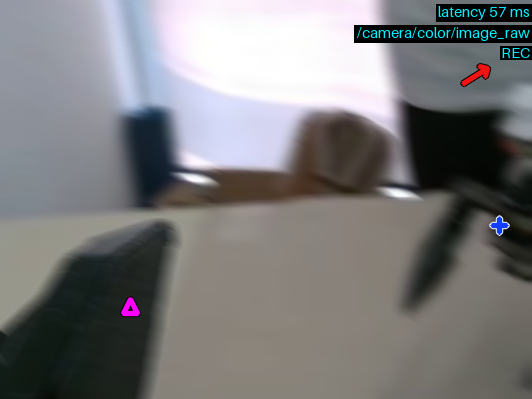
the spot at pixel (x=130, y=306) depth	0.08 m
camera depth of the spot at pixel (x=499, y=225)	0.31 m
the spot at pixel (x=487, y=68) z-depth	0.90 m
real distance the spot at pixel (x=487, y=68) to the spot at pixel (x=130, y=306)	0.93 m
